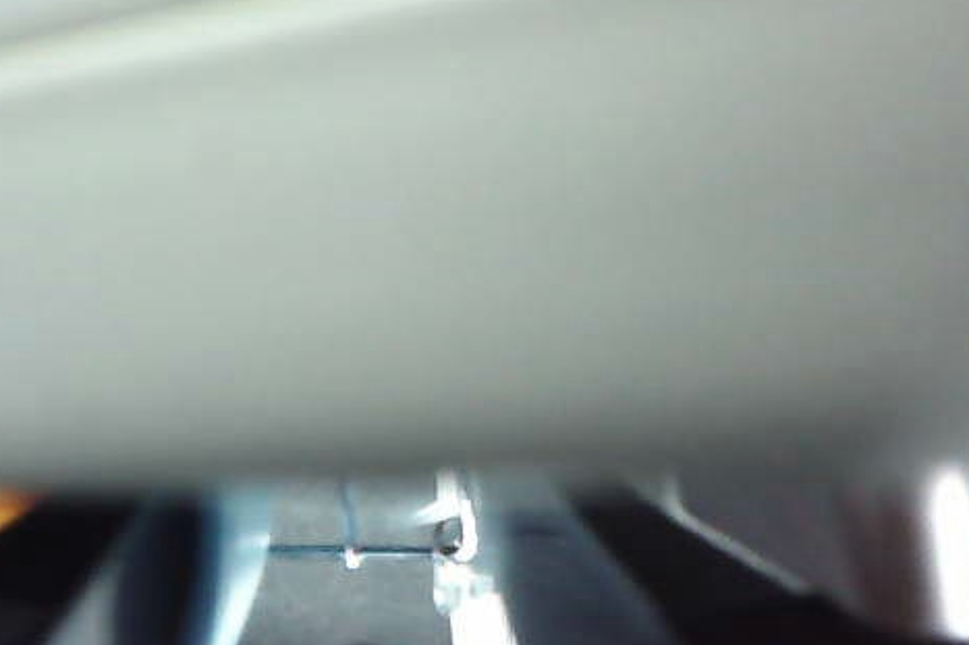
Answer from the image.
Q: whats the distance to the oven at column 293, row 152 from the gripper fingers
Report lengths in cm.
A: 5.6
